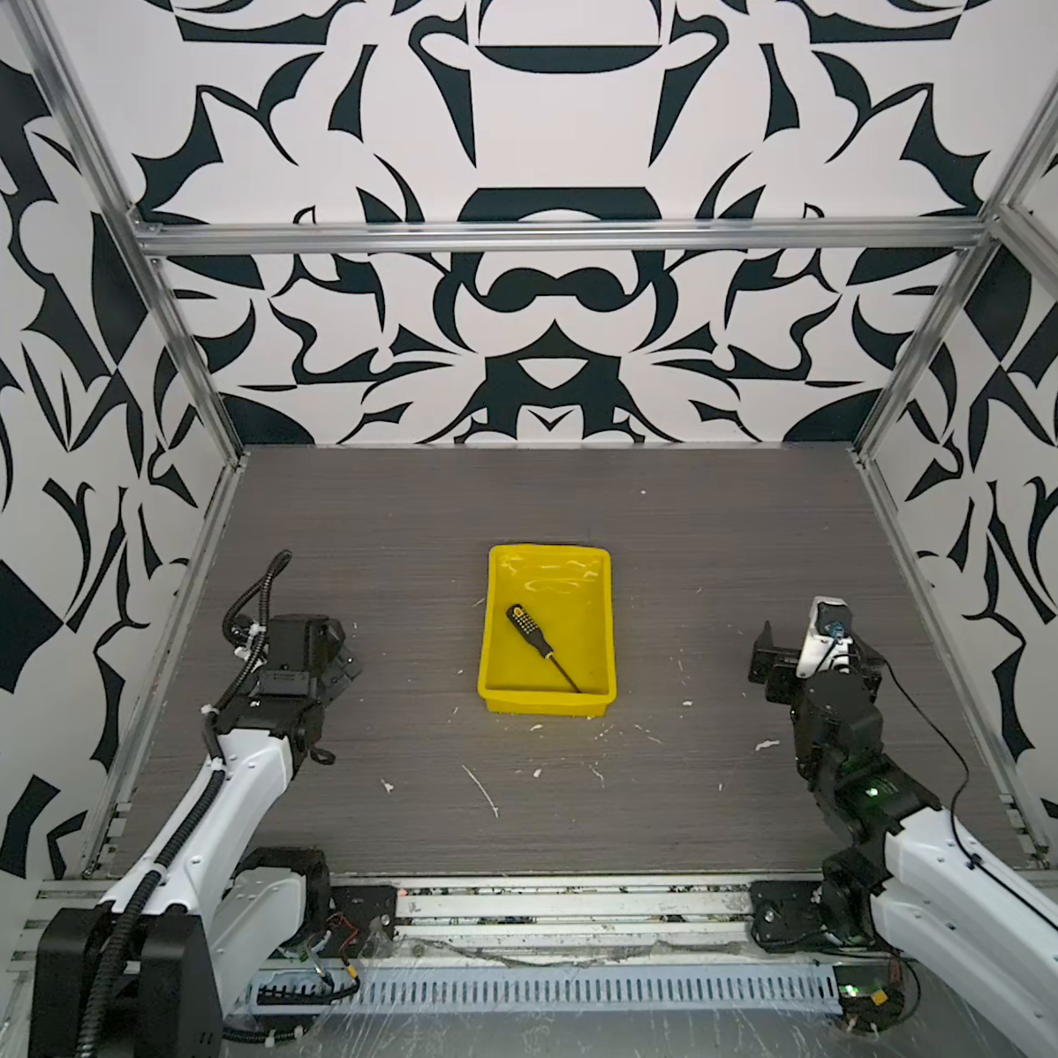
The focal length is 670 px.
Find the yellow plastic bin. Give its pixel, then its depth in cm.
(547, 647), 95.9 cm
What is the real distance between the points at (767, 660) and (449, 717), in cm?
42.0
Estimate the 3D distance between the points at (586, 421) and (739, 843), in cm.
73.8
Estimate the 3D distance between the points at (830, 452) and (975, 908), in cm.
87.7
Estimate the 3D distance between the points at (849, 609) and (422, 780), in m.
0.551
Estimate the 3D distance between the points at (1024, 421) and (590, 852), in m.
0.802
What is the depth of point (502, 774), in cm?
86.4
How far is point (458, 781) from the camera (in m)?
0.860
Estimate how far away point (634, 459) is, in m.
1.269
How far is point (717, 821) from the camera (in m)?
0.825
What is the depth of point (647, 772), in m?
0.869
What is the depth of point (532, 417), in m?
1.235
